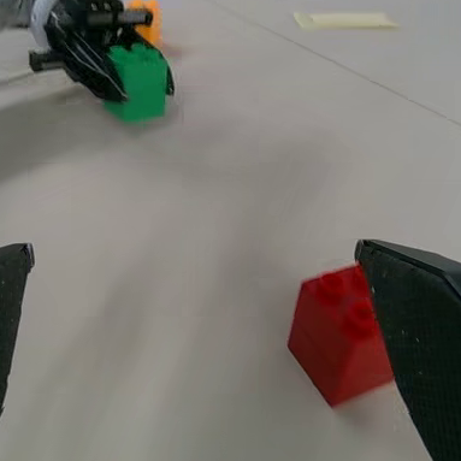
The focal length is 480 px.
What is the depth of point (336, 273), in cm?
17.2
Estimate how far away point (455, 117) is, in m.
0.364
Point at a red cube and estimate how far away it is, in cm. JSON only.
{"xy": [335, 340], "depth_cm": 16.2}
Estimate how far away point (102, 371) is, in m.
0.187
